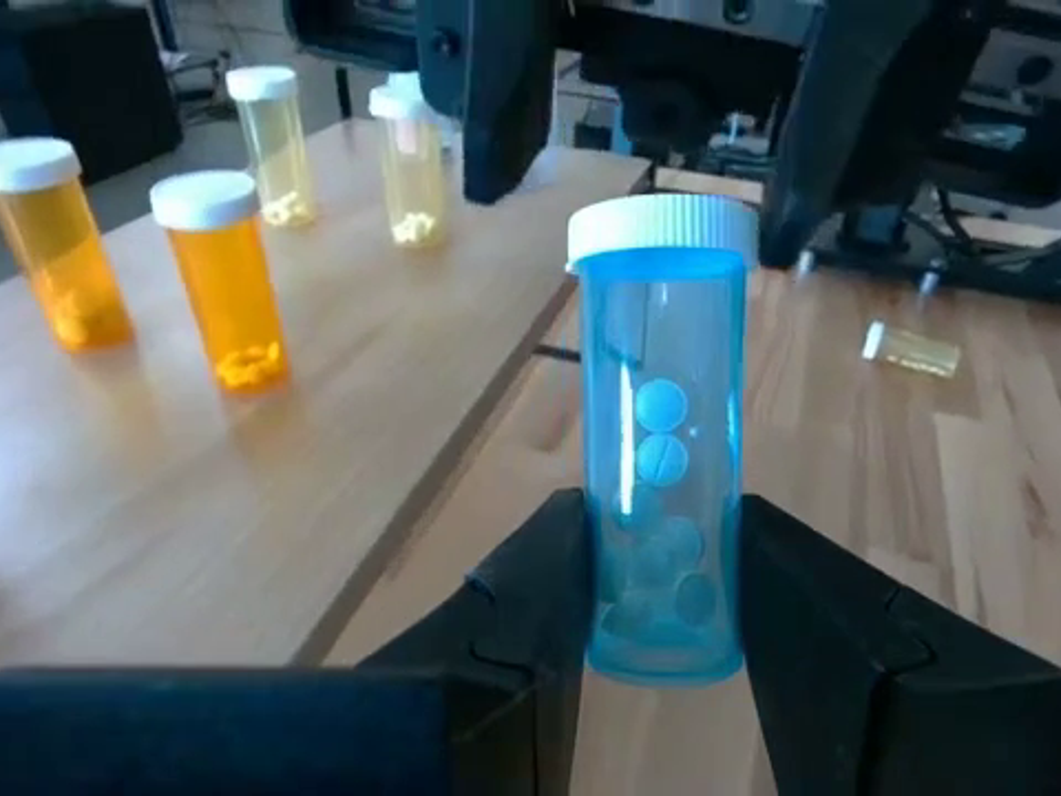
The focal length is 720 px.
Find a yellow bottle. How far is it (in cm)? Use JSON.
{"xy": [23, 169], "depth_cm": 20.6}
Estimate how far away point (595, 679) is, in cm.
31.6
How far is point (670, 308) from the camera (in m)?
0.093
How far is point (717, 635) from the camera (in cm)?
9.4
